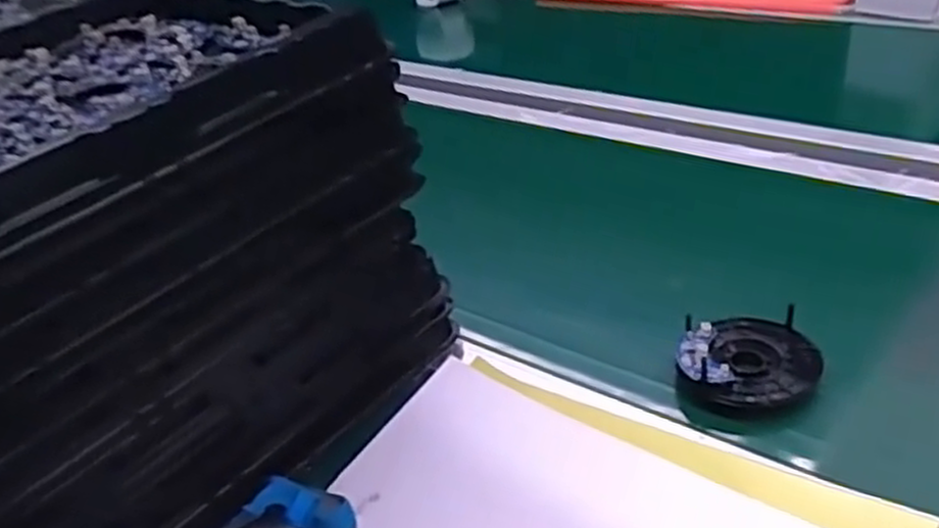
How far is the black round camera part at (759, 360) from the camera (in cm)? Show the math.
Opposite edges: (675, 360), (823, 360)
Physical size ≈ 11.0 cm
Apparent size = 823 - 675 = 148 px
Focal length ≈ 800 px
Depth = focal length * physical size / apparent size = 800 * 11.0 / 148 = 59.5 cm
